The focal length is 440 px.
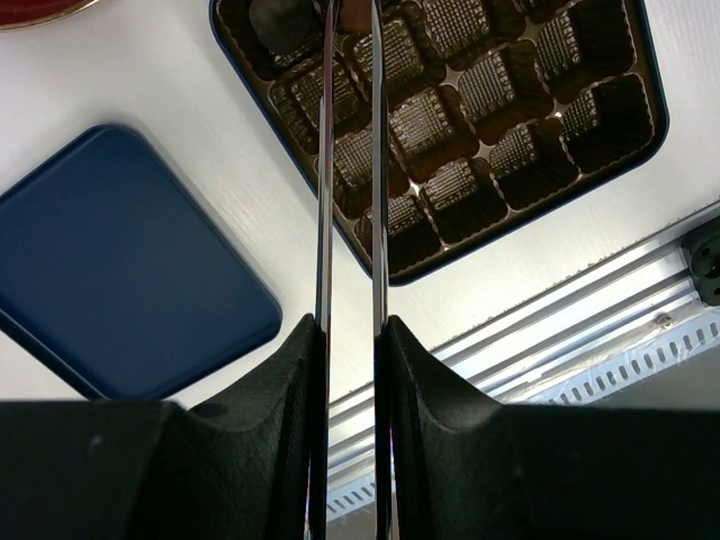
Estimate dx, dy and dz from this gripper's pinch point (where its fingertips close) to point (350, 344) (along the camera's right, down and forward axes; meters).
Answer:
(-0.005, 0.040, 0.209)

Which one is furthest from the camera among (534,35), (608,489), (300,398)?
(534,35)

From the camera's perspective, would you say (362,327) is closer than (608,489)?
No

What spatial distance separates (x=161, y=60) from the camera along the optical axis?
0.259 metres

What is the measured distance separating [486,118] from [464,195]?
0.051 metres

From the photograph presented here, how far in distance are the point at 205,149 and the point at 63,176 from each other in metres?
0.096

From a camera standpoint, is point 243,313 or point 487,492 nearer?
point 487,492

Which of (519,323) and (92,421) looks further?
(519,323)

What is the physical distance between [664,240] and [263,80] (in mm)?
303

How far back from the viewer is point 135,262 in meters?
0.318

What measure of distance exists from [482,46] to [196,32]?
0.534 feet

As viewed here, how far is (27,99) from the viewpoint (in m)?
0.266

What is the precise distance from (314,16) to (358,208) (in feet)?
0.344

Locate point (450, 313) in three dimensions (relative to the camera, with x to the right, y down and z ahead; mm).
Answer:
(70, 32, 348)

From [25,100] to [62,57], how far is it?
0.037m

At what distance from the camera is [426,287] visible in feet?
1.102

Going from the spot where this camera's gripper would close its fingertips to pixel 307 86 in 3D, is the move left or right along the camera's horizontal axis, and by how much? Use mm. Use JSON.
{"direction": "left", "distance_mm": 29}

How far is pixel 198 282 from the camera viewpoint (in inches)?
12.85

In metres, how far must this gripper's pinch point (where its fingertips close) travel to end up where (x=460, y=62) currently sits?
0.170

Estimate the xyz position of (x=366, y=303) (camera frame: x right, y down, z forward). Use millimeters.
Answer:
(4, 24, 341)

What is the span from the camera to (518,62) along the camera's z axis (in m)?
0.242

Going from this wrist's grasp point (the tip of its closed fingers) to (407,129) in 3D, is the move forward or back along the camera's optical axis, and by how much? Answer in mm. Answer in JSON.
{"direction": "forward", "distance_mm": 126}

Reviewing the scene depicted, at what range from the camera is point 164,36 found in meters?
0.253

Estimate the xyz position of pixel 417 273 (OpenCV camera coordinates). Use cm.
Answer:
(3.4, 0.1, 26.6)

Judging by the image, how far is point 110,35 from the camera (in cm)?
25.2

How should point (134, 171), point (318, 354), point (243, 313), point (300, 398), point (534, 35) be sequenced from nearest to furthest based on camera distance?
point (300, 398)
point (318, 354)
point (534, 35)
point (134, 171)
point (243, 313)

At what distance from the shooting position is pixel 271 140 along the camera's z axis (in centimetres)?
28.2
